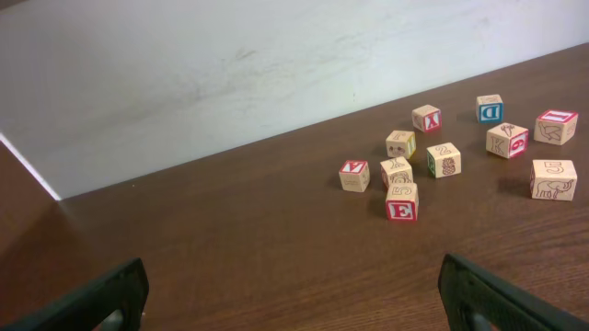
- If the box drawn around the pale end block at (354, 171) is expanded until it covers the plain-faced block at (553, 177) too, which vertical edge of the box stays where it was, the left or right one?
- left
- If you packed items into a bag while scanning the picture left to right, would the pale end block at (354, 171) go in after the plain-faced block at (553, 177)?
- no
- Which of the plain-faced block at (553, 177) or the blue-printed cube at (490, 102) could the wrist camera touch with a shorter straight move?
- the plain-faced block
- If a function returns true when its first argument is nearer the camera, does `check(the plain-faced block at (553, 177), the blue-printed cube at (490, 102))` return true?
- yes
